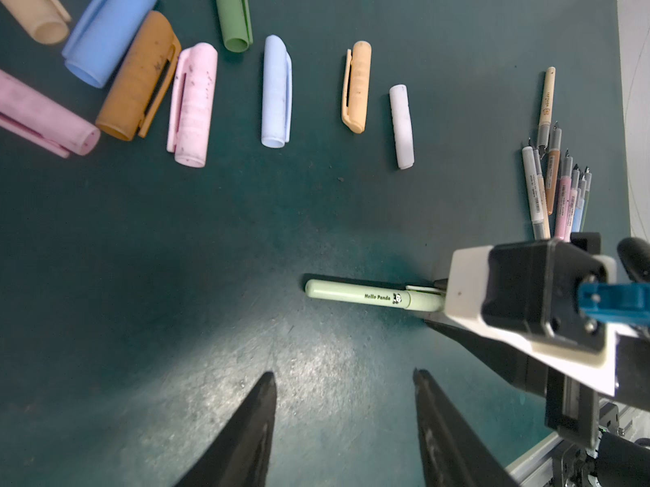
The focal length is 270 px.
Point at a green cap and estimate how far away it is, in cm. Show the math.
Pixel: (230, 26)
Edges: (220, 27), (250, 23)
Apparent size = √((250 − 220)² + (27 − 23)²) = 30 px
Actual size ≈ 1.6 cm
Distance = focal length × actual size ÷ apparent size = 270 × 1.6 ÷ 30 = 14.4 cm
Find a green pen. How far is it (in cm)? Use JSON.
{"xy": [417, 298], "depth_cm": 20.4}
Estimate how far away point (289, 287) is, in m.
0.166
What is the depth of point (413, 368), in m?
0.216
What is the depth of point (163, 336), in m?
0.132
